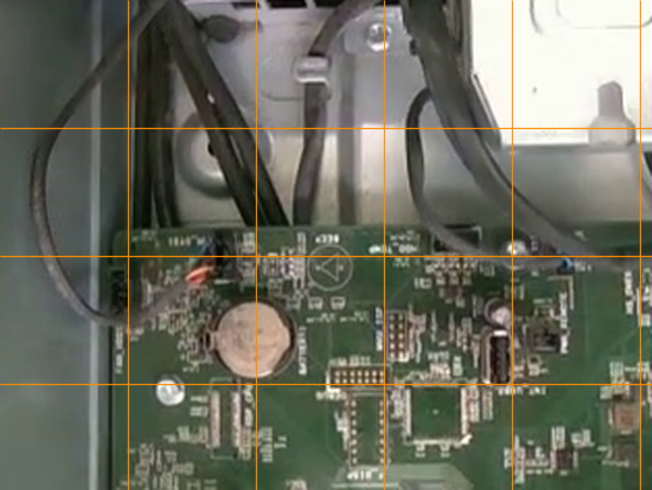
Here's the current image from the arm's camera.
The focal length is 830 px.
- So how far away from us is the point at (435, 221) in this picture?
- 22.2 centimetres.
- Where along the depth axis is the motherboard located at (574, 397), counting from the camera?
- 21.8 centimetres.
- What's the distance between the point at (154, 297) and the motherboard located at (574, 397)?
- 11.7 centimetres.
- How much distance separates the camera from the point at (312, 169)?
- 24.2 centimetres.
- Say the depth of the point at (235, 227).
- 23.1 centimetres.
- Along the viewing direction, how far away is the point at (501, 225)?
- 22.3 centimetres.
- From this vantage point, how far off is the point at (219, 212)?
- 24.9 centimetres.
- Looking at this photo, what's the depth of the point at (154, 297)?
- 23.2 centimetres.
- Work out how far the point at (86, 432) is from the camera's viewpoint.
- 22.3 centimetres.
